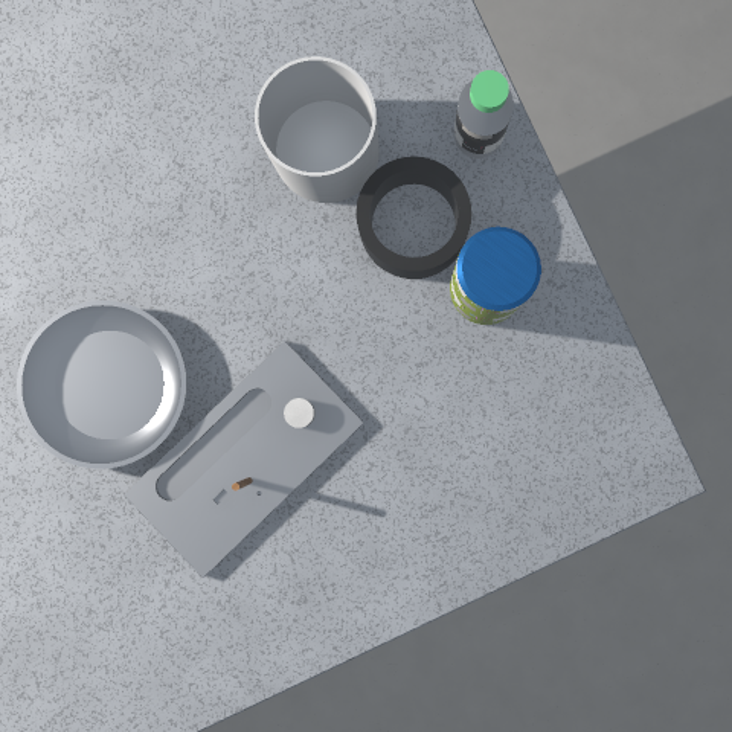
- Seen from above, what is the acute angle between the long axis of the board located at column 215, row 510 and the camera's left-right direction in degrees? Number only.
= 44
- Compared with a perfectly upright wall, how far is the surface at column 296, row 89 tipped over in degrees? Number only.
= 0
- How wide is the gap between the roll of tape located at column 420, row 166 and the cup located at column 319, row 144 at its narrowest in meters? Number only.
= 0.007
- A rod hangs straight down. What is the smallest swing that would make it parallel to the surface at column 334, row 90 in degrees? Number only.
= 1
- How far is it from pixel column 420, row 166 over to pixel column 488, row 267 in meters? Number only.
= 0.134
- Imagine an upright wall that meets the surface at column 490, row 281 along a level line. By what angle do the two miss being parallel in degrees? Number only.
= 90
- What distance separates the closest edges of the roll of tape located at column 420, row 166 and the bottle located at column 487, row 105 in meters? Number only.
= 0.031
